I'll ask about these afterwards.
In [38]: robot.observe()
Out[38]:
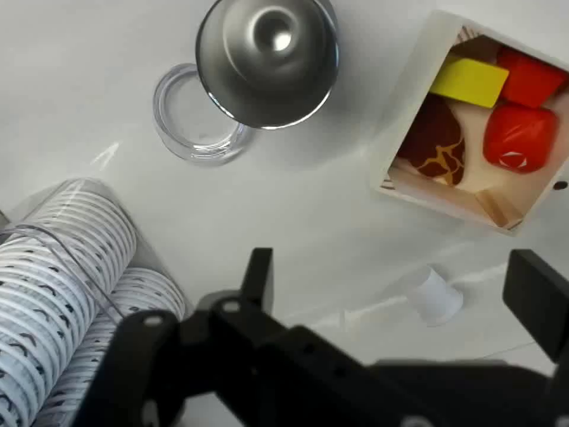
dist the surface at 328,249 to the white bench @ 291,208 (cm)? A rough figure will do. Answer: 6 cm
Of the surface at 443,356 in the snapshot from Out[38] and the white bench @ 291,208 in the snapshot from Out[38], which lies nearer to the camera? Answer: The white bench @ 291,208 in the snapshot from Out[38]
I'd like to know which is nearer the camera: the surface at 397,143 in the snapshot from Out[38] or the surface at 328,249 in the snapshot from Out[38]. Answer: The surface at 397,143 in the snapshot from Out[38]
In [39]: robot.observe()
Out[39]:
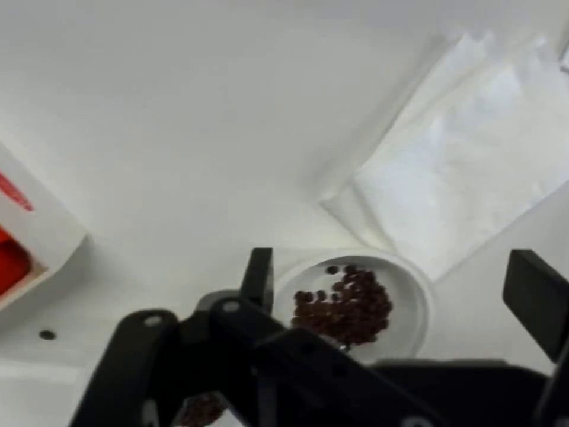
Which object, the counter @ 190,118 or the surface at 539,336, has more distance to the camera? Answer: The counter @ 190,118
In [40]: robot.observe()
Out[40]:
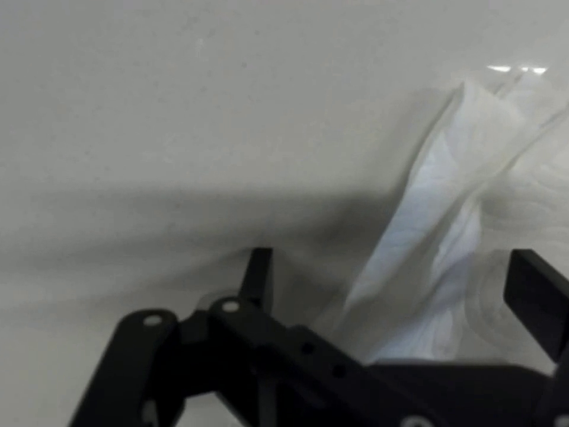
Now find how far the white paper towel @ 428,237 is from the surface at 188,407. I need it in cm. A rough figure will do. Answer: 12 cm
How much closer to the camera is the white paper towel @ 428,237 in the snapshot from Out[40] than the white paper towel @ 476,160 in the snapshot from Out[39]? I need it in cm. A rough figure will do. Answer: 20 cm
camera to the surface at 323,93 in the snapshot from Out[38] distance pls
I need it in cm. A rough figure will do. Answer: 26 cm
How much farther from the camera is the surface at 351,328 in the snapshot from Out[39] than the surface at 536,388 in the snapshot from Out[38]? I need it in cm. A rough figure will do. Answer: 32 cm
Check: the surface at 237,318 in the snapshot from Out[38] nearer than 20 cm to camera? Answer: Yep
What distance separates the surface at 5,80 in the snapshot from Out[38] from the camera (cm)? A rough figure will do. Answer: 36 cm
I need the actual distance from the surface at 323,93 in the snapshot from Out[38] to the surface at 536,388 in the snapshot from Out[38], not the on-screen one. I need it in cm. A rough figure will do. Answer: 21 cm
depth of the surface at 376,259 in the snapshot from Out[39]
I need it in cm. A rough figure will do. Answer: 36 cm
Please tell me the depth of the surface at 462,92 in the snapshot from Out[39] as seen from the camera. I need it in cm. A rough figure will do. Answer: 34 cm
